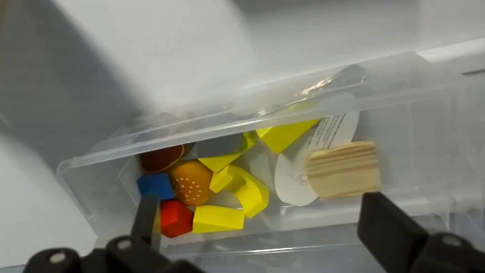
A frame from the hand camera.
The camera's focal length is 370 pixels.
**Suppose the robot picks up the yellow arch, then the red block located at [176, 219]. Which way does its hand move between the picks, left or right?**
left

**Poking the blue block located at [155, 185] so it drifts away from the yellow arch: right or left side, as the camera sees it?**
right

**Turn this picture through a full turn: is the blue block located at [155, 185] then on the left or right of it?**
left

